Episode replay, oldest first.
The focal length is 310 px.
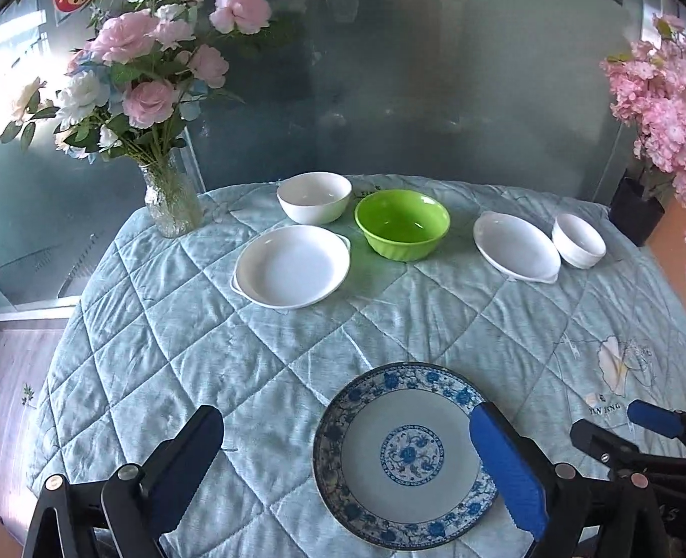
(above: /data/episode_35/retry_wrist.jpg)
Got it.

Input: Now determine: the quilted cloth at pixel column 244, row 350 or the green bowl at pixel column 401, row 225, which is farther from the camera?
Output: the green bowl
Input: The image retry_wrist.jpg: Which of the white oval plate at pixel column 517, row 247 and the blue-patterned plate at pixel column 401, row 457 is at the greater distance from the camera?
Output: the white oval plate
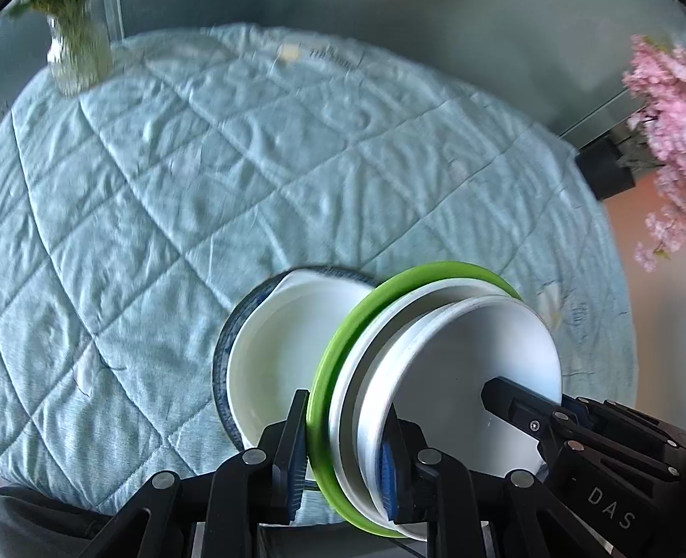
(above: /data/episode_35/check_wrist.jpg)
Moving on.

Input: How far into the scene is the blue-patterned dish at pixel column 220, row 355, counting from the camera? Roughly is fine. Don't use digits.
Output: twenty-one centimetres
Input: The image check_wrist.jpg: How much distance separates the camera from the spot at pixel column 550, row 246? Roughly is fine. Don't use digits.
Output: thirty-seven centimetres
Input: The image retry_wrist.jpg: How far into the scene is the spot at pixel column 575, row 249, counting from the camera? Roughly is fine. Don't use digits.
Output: thirty-six centimetres
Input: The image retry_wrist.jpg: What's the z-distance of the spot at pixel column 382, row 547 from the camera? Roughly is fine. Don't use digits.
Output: eighteen centimetres
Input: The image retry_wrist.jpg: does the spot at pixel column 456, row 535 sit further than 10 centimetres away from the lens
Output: yes
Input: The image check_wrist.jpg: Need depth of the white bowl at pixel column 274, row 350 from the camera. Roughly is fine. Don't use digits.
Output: twenty-one centimetres
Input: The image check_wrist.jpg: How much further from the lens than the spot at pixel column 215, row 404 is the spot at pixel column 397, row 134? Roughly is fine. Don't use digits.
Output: fourteen centimetres
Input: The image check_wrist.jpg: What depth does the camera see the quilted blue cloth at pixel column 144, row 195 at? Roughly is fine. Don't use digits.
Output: twenty-three centimetres
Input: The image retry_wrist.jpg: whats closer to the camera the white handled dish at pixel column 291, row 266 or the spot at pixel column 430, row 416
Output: the spot at pixel column 430, row 416
